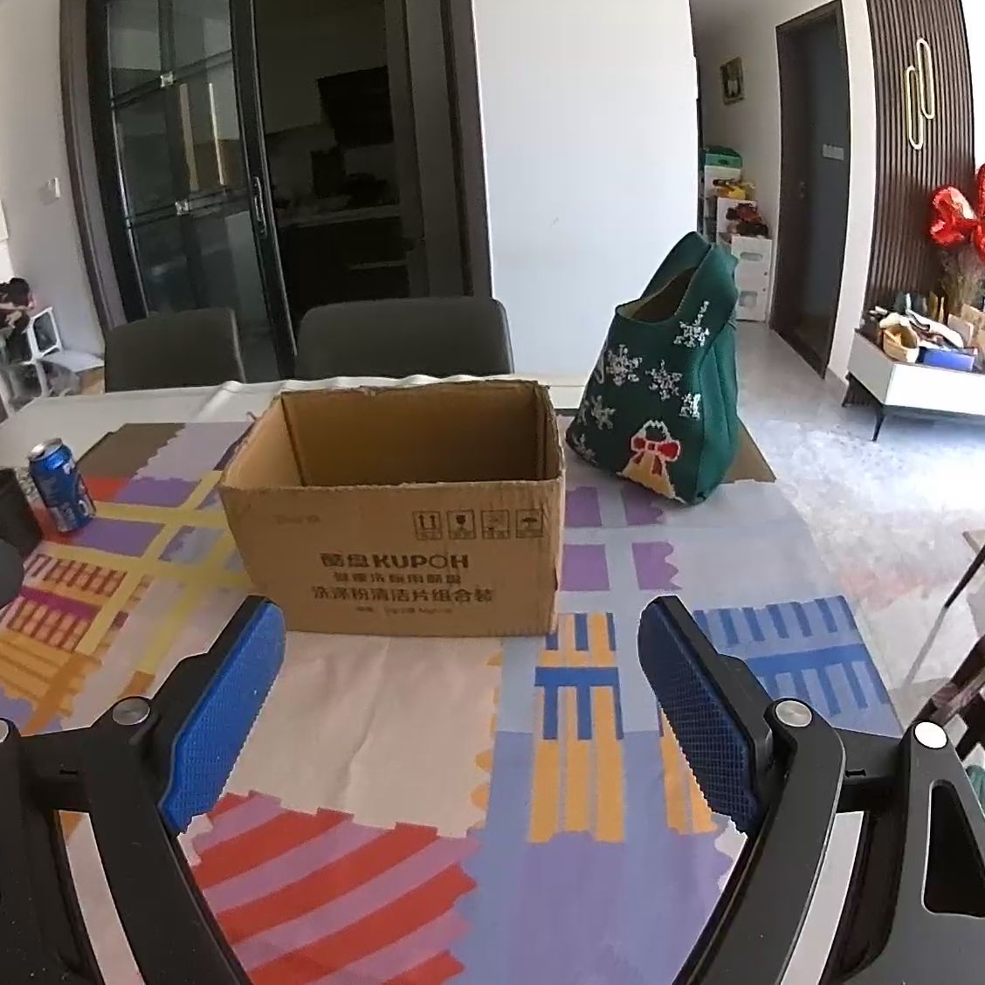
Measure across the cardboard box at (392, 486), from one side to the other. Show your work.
Physical span: about 20.1 cm
Edge pixels: (390, 388), (396, 635)
Span in the image = sqrt((396 - 390)^2 + (635 - 388)^2) = 247 px
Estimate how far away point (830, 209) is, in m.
2.453
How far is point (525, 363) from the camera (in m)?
1.605
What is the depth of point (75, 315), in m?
1.731
